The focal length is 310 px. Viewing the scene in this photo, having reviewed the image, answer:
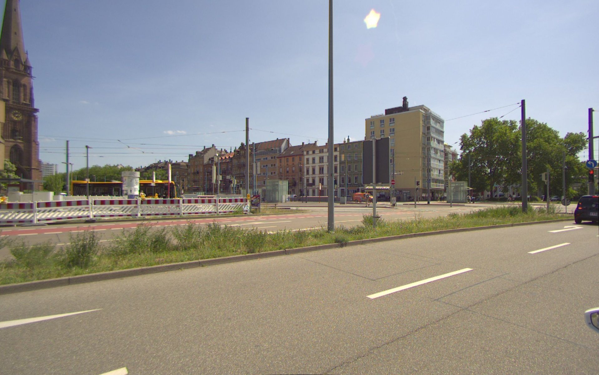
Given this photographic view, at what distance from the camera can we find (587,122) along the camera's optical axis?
21466 mm

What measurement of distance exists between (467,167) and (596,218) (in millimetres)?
61265

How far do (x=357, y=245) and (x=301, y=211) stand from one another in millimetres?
13405

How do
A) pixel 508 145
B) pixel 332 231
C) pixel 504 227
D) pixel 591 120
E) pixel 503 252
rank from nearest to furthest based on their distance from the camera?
pixel 503 252
pixel 332 231
pixel 504 227
pixel 591 120
pixel 508 145

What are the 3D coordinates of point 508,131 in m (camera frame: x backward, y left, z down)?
(-70.52, -47.59, -12.84)

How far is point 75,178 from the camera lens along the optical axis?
3610 cm

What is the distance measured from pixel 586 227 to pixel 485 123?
72474 mm

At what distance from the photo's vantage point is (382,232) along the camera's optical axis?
31.2ft

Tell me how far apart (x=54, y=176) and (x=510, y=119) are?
4223 inches

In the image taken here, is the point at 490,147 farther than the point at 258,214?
Yes

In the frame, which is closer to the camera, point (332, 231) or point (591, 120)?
point (332, 231)

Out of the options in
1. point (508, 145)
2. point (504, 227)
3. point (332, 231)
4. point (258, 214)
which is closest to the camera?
point (332, 231)

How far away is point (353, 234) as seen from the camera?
29.0 feet

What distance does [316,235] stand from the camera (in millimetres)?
9110

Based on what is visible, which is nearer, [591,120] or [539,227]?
[539,227]

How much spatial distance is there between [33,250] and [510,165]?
3411 inches

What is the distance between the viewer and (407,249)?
772 centimetres

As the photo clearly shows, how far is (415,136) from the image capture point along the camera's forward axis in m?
79.5

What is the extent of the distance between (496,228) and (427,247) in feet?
20.2

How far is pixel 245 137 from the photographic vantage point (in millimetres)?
24166

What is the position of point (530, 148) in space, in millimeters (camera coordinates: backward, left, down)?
(-74406, -55509, -9628)

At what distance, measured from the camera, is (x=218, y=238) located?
7747 millimetres

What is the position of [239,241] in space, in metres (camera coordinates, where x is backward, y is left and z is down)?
(-8.06, 1.63, 1.31)
